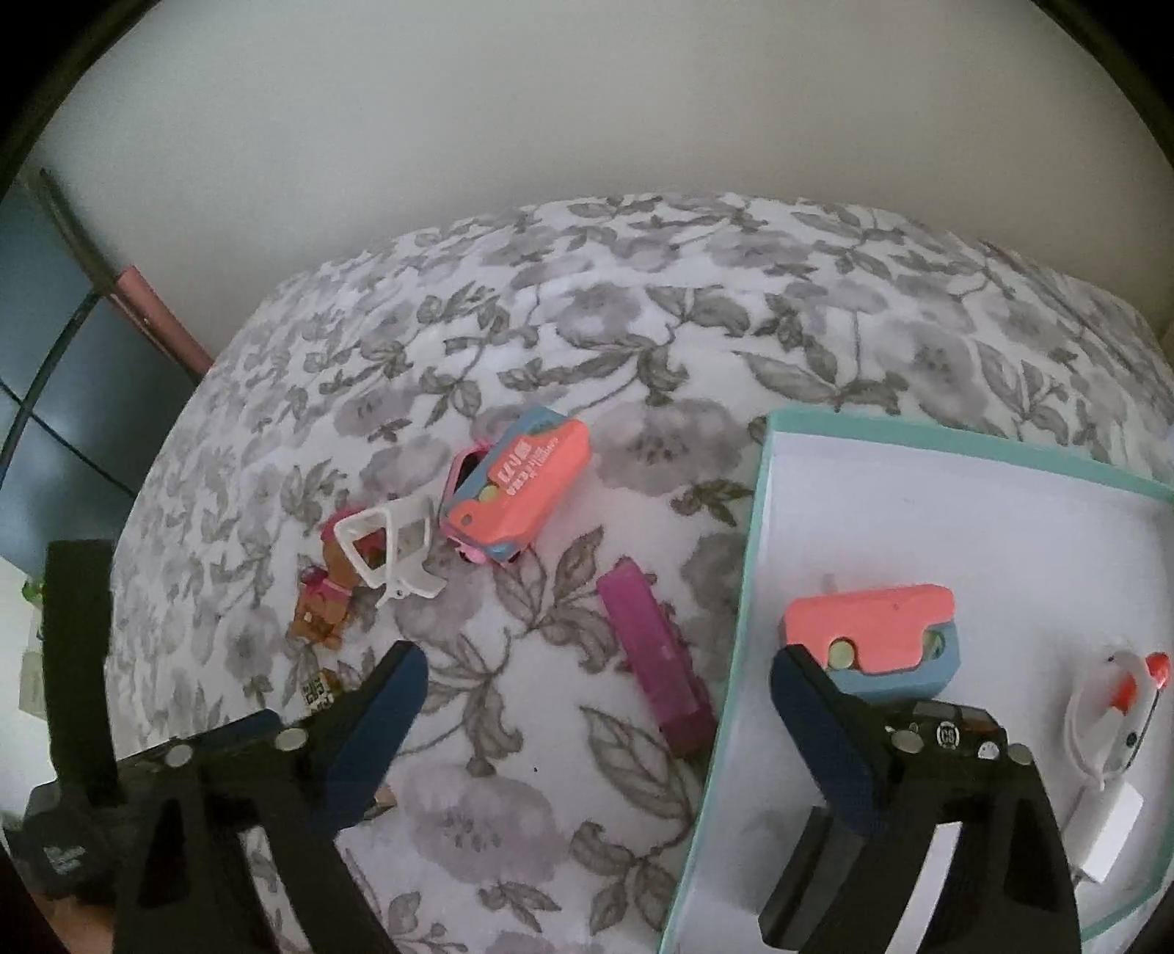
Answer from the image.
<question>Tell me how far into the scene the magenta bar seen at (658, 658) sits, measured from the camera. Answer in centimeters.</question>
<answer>17.2 centimeters</answer>
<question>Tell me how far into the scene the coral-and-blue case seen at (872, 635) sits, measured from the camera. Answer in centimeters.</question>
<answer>13.5 centimeters</answer>
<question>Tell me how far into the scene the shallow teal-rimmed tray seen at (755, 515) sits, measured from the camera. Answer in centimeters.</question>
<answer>15.8 centimeters</answer>
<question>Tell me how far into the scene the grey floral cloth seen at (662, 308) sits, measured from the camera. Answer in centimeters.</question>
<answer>25.6 centimeters</answer>
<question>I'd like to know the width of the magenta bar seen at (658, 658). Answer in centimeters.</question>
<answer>2.4 centimeters</answer>
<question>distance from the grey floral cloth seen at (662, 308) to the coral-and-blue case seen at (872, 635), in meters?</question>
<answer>0.217 meters</answer>
